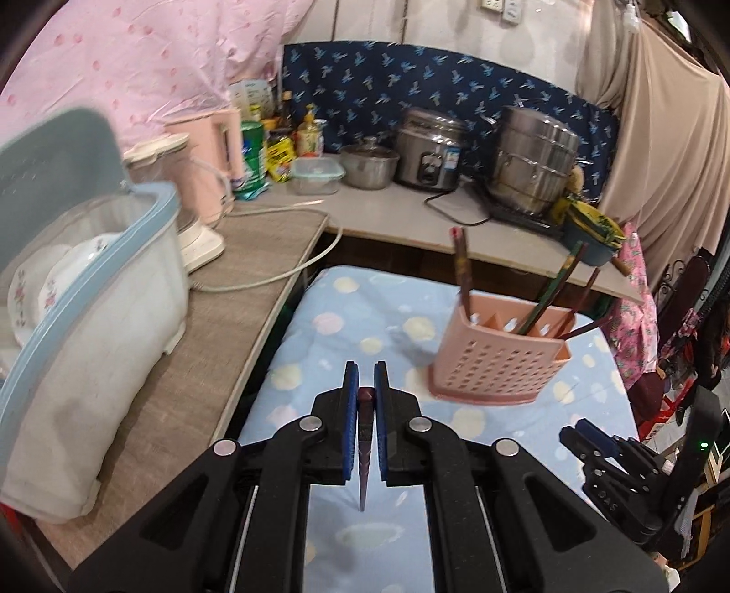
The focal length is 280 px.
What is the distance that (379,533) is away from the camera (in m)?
0.228

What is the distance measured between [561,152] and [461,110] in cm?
45.5

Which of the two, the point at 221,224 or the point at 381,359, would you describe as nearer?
the point at 381,359

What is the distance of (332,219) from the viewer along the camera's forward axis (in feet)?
2.109

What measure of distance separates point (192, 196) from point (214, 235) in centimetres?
9.7

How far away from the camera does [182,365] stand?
288 millimetres

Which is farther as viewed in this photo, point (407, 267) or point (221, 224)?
point (407, 267)

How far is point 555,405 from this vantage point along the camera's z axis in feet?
1.175

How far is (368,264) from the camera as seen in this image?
821mm

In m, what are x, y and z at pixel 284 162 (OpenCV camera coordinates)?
(-0.269, -0.438, 0.818)

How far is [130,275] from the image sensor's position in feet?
0.598

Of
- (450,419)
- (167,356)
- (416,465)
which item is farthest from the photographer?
(450,419)

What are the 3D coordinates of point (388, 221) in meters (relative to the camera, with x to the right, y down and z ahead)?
(0.054, -0.184, 0.674)

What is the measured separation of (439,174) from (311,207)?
1.356ft

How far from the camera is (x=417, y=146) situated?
29.75 inches

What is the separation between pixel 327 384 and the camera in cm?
37.1

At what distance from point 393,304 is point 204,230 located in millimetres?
389

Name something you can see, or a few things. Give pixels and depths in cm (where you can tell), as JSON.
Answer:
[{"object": "pink kettle", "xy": [215, 155], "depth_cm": 45.9}, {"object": "blue dotted tablecloth", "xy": [365, 319], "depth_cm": 46.8}, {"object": "dark red chopstick", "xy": [364, 456]}, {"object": "pink perforated utensil holder", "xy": [497, 361], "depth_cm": 30.3}, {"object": "steel steamer pot", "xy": [536, 167], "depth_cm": 62.7}, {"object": "rice cooker", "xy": [429, 155], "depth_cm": 75.9}]
